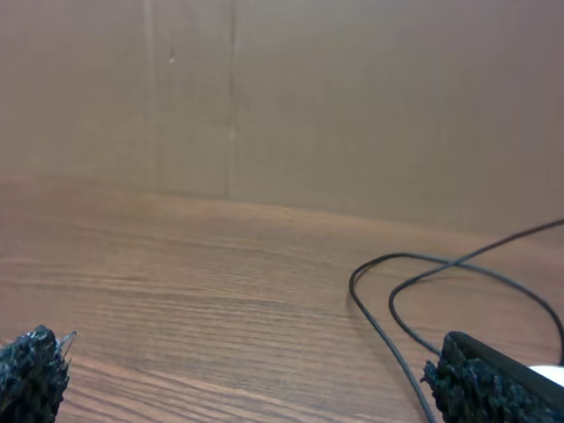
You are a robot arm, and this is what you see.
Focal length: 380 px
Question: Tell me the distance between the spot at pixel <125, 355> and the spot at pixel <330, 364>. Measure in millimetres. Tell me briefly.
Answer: About 181 mm apart.

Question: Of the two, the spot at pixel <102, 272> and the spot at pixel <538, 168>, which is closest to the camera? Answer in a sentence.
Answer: I'd say the spot at pixel <102, 272>.

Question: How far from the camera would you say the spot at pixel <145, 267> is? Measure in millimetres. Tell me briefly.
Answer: Maybe 449 mm.

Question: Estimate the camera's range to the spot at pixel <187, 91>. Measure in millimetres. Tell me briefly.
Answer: Somewhere near 599 mm.

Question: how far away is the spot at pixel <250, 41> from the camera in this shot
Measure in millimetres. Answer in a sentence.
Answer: It's about 561 mm away.

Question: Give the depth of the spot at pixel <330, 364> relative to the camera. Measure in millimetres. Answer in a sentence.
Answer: The spot at pixel <330, 364> sits about 340 mm away.

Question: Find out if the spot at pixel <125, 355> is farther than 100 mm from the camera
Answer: yes

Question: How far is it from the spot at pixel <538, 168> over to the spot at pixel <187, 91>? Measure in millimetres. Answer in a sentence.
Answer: The distance is about 536 mm.

